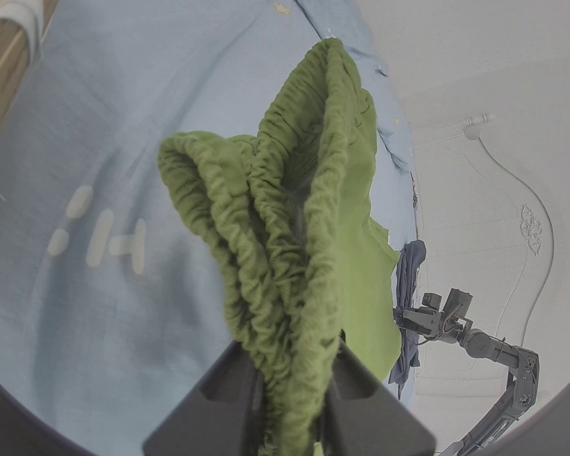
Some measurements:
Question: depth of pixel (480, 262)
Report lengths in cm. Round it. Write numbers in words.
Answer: seventy-four centimetres

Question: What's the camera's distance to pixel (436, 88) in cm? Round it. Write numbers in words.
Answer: one hundred twenty-three centimetres

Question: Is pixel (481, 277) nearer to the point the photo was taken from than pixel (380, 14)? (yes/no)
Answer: yes

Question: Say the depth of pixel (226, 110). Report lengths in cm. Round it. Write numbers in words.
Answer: fifteen centimetres

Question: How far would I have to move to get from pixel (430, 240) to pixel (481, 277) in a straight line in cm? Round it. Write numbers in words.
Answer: twenty-nine centimetres

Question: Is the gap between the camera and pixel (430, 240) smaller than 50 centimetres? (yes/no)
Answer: no

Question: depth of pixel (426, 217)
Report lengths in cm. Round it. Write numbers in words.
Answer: ninety-seven centimetres

